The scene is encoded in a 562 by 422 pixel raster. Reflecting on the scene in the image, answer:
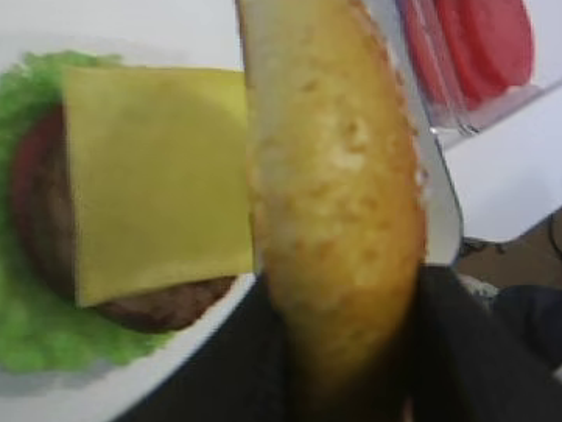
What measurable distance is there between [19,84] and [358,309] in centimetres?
21.1

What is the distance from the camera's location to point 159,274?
28.0cm

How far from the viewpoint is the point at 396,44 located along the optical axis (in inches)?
15.00

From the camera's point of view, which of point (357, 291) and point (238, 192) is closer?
point (357, 291)

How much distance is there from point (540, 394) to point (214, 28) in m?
0.29

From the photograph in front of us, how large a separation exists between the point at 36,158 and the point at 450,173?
24.1 cm

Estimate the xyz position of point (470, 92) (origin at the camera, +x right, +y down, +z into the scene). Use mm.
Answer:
(103, -64, 403)

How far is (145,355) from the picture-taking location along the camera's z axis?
30.0 centimetres

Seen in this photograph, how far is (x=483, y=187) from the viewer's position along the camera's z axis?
0.45 m

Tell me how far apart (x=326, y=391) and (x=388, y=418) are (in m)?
0.01

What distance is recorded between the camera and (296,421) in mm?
112

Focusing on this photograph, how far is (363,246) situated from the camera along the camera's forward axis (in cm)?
10.1

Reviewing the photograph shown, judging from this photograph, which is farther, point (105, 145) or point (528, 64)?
point (528, 64)

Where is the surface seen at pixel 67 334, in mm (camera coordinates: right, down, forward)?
(-76, 44, 284)

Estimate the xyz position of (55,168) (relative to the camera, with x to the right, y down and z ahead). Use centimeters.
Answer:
(-7.6, -1.4, 26.7)

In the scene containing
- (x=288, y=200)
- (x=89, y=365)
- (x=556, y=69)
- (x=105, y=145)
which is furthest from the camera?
(x=556, y=69)

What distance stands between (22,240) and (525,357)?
21.7 centimetres

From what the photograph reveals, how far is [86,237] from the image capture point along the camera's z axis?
0.867ft

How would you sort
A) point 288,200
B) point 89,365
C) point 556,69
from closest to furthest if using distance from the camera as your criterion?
1. point 288,200
2. point 89,365
3. point 556,69

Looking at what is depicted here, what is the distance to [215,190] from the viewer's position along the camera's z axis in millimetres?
294

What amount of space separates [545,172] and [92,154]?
12.54 inches

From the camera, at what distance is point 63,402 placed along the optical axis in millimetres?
306
